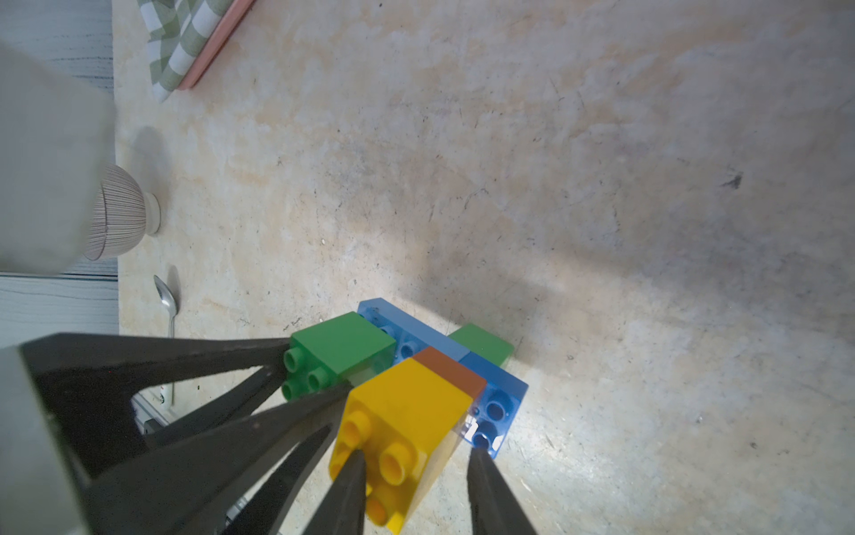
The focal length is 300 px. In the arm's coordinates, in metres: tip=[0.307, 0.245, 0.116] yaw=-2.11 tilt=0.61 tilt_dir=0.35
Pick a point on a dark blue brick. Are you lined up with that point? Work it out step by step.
Dark blue brick: at (500, 384)
Where the gripper would land, going straight down: (424, 455)
Offset right in the picture ≈ 0.013 m
Offset up in the picture ≈ 0.008 m
Picture right, in the arm's axes = (cos(yaw), sin(yaw)) = (cos(-2.11), sin(-2.11)) = (-0.513, -0.858)
Picture up, in the arm's axes = (-sin(yaw), cos(yaw)) = (0.858, -0.513)
Move = offset right × picture right + offset up × picture up = 0.013 × (-0.513, -0.858) + 0.008 × (0.858, -0.513) = (0.000, -0.015) m
New position = tip + move = (0.307, 0.245) + (0.000, -0.015) = (0.307, 0.230) m
Distance to move = √(0.000² + (-0.015)²) = 0.015 m
Lined up (within 0.02 m)? 0.015 < 0.02, so yes
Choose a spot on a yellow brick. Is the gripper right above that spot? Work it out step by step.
Yellow brick: at (407, 398)
Where the gripper would land, going straight down: (424, 455)
Offset right in the picture ≈ -0.004 m
Offset up in the picture ≈ 0.017 m
Picture right, in the arm's axes = (cos(yaw), sin(yaw)) = (cos(-2.11), sin(-2.11)) = (-0.513, -0.858)
Picture up, in the arm's axes = (-sin(yaw), cos(yaw)) = (0.858, -0.513)
Move = offset right × picture right + offset up × picture up = -0.004 × (-0.513, -0.858) + 0.017 × (0.858, -0.513) = (0.017, -0.005) m
New position = tip + move = (0.307, 0.245) + (0.017, -0.005) = (0.324, 0.240) m
Distance to move = √(0.017² + (-0.005)²) = 0.018 m
Lined up (within 0.02 m)? 0.018 < 0.02, so yes
